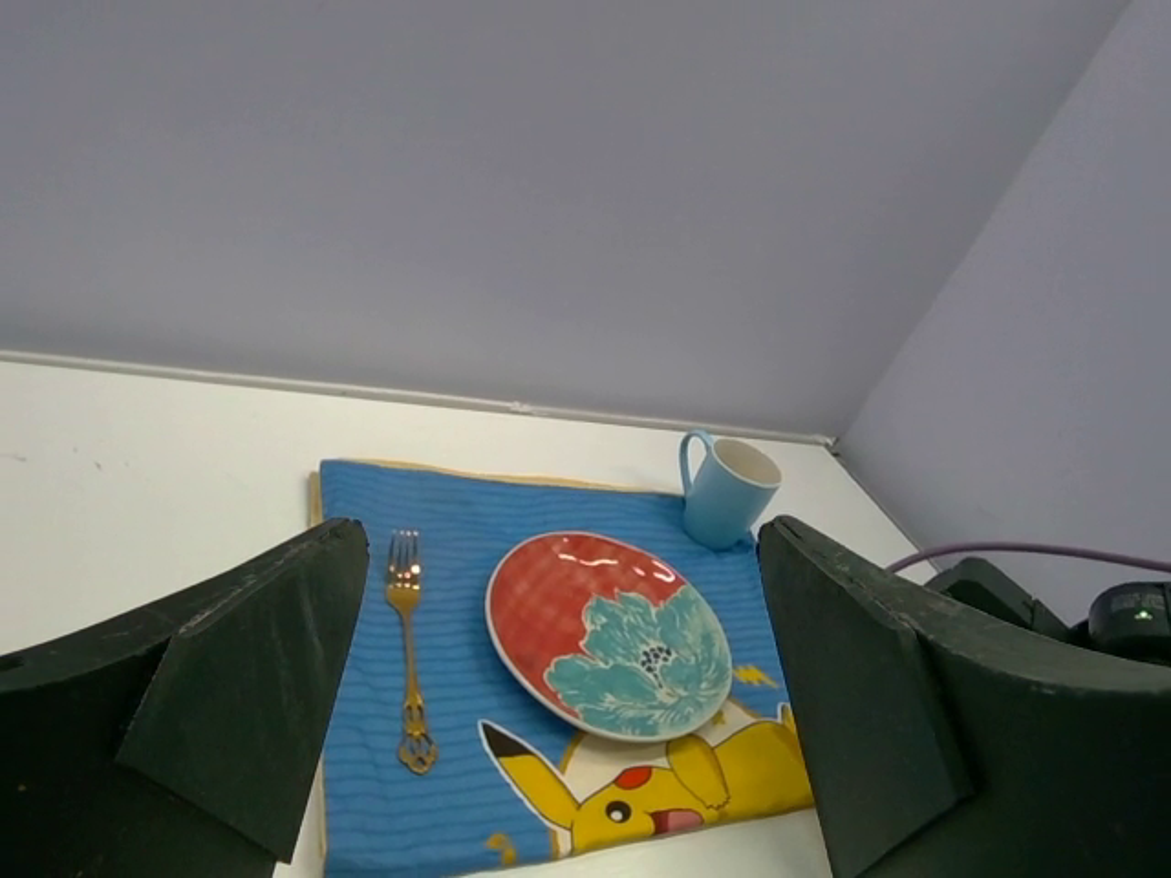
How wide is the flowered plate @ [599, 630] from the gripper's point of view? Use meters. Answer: 0.212 m
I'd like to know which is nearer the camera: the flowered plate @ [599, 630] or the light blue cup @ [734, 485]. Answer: The flowered plate
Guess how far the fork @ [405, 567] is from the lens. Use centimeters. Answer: 58.5 cm
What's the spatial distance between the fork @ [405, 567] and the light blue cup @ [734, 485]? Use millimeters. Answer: 332 mm
